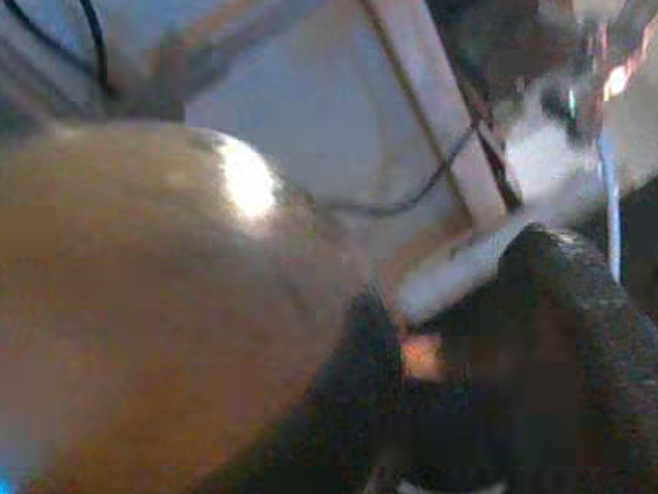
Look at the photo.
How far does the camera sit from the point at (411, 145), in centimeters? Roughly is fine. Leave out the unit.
64

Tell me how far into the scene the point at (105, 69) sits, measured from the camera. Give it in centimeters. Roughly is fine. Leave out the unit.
45

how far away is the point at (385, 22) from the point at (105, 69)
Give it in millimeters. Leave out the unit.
208

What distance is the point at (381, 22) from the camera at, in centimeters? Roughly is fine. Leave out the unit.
51

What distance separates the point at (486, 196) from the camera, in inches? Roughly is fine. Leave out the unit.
27

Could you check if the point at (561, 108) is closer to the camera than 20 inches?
Yes.

